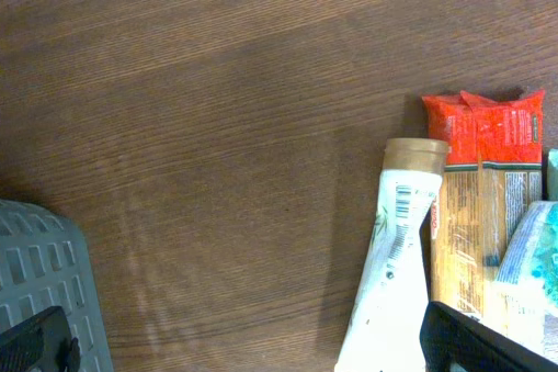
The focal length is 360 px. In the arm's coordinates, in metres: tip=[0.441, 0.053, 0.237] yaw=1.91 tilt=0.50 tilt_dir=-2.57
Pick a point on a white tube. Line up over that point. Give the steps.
White tube: at (382, 358)
Spot straight below the gripper: (280, 241)
Error right in the image ≈ 0.089 m
Error up in the image ≈ -0.098 m
Image right, in the arm's axes = (cos(yaw), sin(yaw)) = (cos(1.91), sin(1.91)) = (-0.333, 0.943)
Image up, in the arm's axes = (-sin(yaw), cos(yaw)) = (-0.943, -0.333)
Move = error right · image right + error up · image up = 0.089 · (-0.333, 0.943) + (-0.098) · (-0.943, -0.333) = (0.063, 0.117) m
Goal = tip + move = (0.441, 0.053) + (0.063, 0.117) = (0.504, 0.170) m
Distance to move = √(0.063² + 0.117²) = 0.133 m
Lined up already (within 0.02 m)? 0.133 ≥ 0.02, so no
